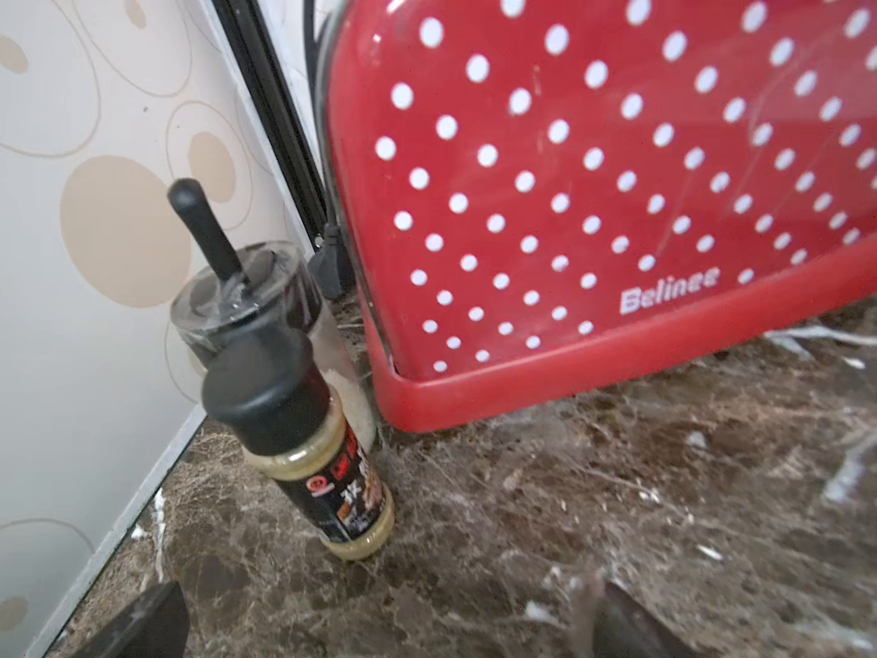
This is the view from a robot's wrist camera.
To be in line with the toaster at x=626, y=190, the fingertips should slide 90 mm to the right.
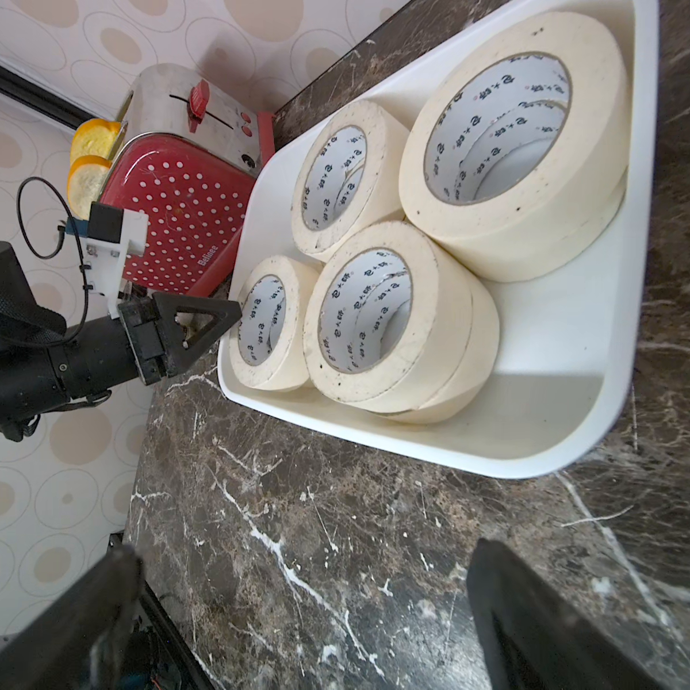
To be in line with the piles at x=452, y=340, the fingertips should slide 81 mm to the right.
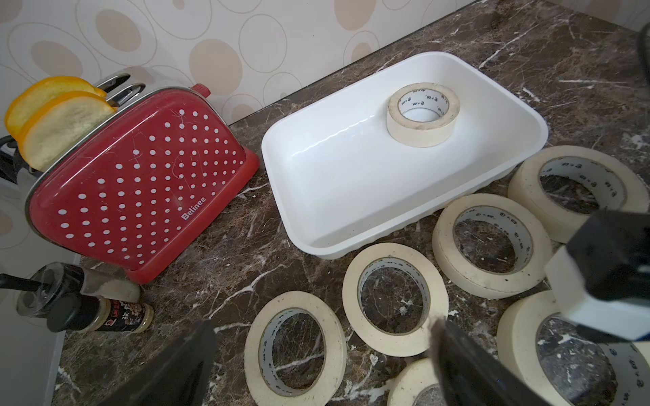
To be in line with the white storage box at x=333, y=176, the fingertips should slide 19 mm to the right.
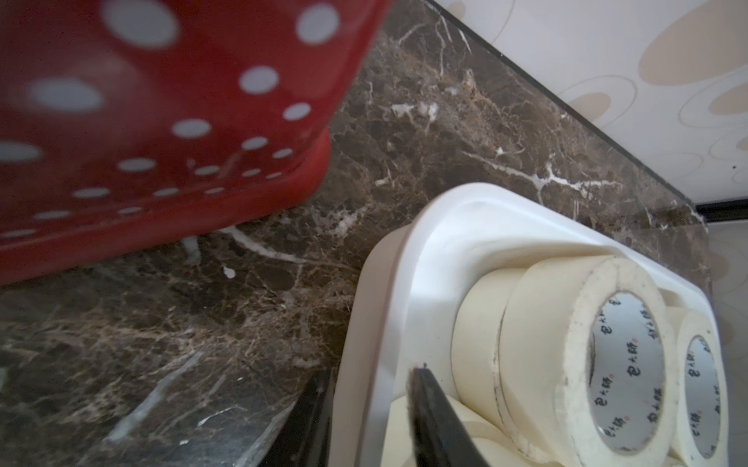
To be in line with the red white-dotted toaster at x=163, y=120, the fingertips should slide 36 mm to the left.
